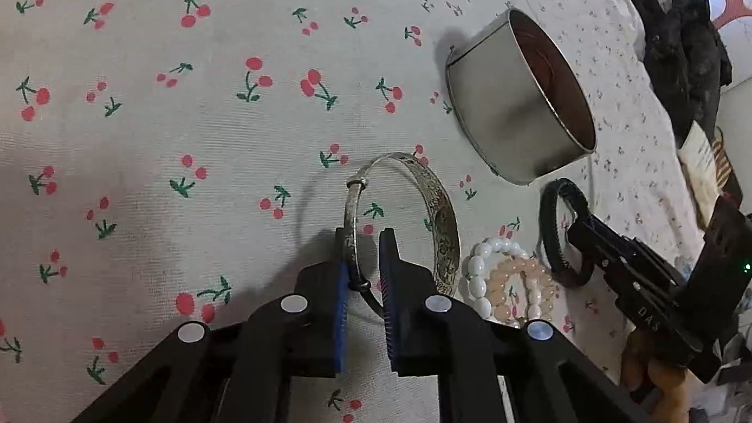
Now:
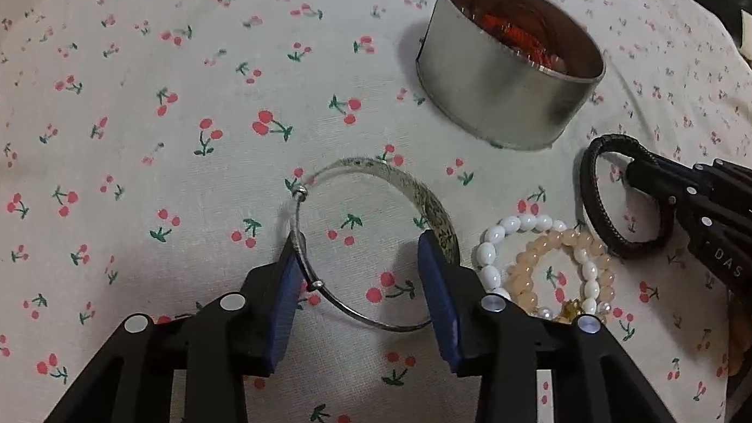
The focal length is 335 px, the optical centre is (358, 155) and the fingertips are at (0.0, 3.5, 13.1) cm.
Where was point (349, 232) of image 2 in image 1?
[370, 220]
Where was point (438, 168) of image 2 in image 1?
[454, 179]
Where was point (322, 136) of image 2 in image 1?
[363, 117]
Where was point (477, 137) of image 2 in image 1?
[483, 159]
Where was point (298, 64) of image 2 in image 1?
[353, 31]
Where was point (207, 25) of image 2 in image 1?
out of view
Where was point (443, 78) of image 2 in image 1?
[471, 96]
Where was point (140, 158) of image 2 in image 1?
[152, 74]
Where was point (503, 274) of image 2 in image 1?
[485, 285]
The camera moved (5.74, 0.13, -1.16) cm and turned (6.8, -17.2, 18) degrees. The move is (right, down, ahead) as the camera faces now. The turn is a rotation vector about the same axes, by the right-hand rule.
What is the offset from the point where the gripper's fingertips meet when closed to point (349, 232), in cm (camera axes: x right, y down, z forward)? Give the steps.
Match in image 1: (370, 220)
Lens distortion: small
Corrected for the turn = (370, 220) rotated by (-6.8, 17.2, -18) degrees = (504, 244)
Parallax in x = 504 - 349 = 155 px
Pixels from centre = 504 - 358 = 146 px
Depth = (focal length * move right - pixels from centre * move ahead) / parallax = (335 * 5.74 - 146 * (-1.16)) / 155 = (1922.9 - (-169.36)) / 155 = 2092.26 / 155 = 13.5 cm
Right of the camera = (x - centre x) * depth / focal length = (349 - 358) * 13.5 / 335 = -0.4 cm
Down from the camera = (y - centre y) * depth / focal length = (232 - 155) * 13.5 / 335 = 3.1 cm
From the fingertips = (right, down, depth) - fingertips = (-0.4, 3.1, 13.5) - (0.0, 3.5, 13.1) = (-0.4, -0.4, 0.4) cm
Is that point where the fingertips would close? maybe
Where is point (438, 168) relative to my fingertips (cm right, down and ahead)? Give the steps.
Match in image 1: (454, 179)
Lens distortion: small
Corrected for the turn = (454, 179) rotated by (-6.8, 17.2, -18) degrees = (588, 172)
Parallax in x = 588 - 438 = 150 px
Pixels from centre = 588 - 358 = 230 px
Depth = (focal length * move right - pixels from centre * move ahead) / parallax = (335 * 5.74 - 230 * (-1.16)) / 150 = (1922.9 - (-266.8)) / 150 = 2189.7 / 150 = 14.6 cm
Right of the camera = (x - centre x) * depth / focal length = (438 - 358) * 14.6 / 335 = 3.5 cm
Down from the camera = (y - centre y) * depth / focal length = (168 - 155) * 14.6 / 335 = 0.6 cm
From the fingertips = (right, down, depth) - fingertips = (3.5, 0.6, 14.6) - (0.0, 3.5, 13.1) = (3.5, -2.9, 1.5) cm
Is that point where the fingertips would close? no
